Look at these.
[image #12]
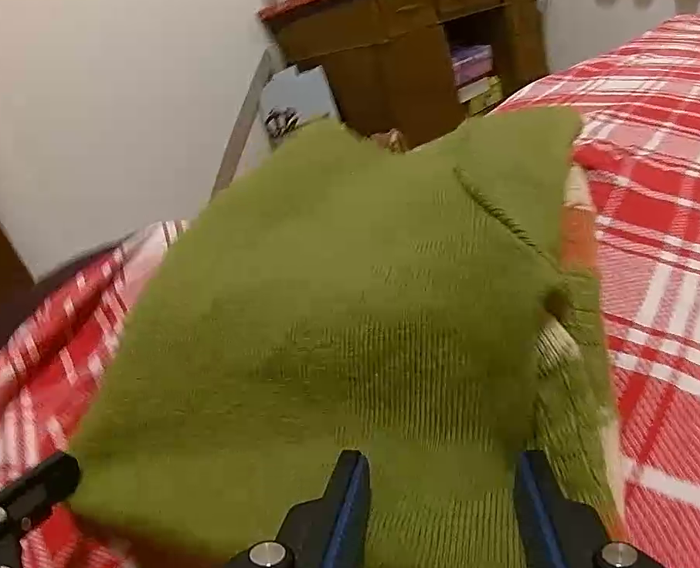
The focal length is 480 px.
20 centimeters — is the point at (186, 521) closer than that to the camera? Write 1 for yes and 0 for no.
1
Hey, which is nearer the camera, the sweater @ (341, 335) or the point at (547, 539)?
the point at (547, 539)
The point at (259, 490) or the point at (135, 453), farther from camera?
the point at (135, 453)
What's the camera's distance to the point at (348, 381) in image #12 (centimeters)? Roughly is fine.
14 centimeters
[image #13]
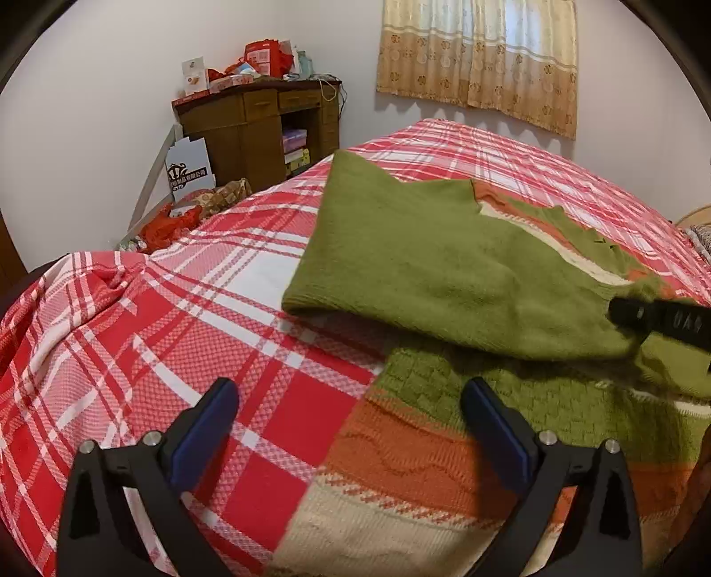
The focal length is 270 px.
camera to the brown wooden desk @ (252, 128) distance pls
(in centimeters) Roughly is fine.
115 centimeters
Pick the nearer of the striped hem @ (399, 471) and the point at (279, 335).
the striped hem @ (399, 471)
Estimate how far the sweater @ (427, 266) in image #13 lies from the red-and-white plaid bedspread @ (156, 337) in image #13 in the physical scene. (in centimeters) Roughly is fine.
15 centimeters
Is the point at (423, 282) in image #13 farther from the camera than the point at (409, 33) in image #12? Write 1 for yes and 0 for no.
0
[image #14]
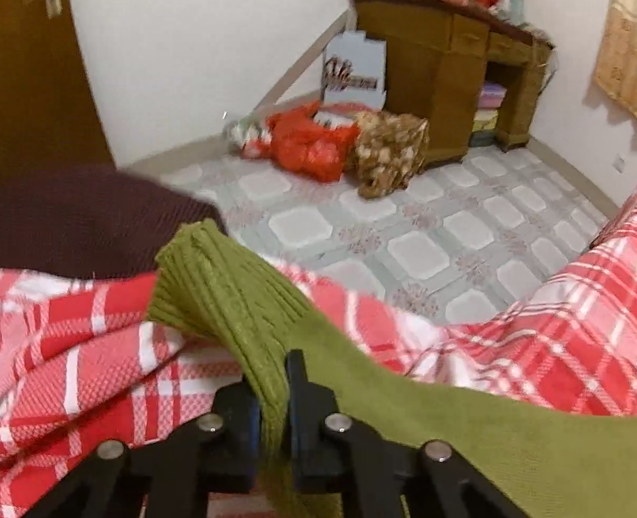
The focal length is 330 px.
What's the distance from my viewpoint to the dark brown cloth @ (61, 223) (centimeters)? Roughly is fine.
22 centimeters
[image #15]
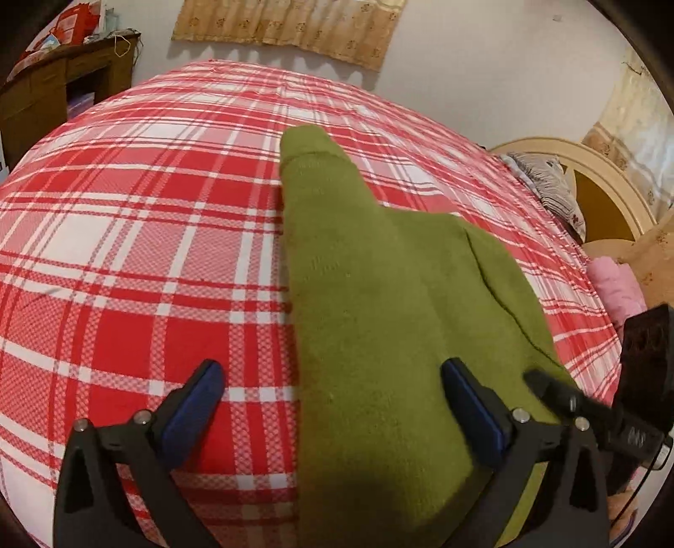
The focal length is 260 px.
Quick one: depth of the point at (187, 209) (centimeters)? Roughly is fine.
15 centimeters
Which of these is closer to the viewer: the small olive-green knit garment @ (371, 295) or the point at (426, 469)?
the point at (426, 469)
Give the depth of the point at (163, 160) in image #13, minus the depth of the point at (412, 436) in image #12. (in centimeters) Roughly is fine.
106 centimeters
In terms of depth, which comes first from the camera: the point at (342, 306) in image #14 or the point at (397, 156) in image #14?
the point at (342, 306) in image #14
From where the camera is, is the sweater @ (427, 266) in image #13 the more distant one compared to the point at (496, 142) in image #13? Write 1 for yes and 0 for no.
0
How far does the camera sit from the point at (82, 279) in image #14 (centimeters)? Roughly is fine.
18 centimeters
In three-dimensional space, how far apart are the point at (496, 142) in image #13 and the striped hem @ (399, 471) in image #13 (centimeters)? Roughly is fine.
98 centimeters
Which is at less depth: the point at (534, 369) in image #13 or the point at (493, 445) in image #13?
the point at (493, 445) in image #13
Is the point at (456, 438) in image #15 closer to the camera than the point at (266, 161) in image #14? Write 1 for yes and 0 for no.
1
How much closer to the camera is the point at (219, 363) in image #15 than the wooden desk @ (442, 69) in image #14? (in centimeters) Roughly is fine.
93 centimeters
